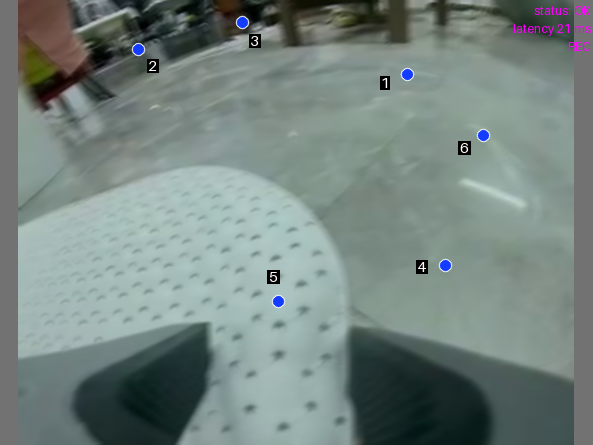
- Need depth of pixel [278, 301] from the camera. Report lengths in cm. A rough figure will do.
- around 13cm
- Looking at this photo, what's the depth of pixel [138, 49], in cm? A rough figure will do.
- around 223cm
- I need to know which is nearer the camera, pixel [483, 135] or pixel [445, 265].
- pixel [445, 265]
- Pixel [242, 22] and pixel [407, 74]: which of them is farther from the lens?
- pixel [242, 22]
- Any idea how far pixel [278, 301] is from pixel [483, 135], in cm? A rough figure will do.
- around 25cm
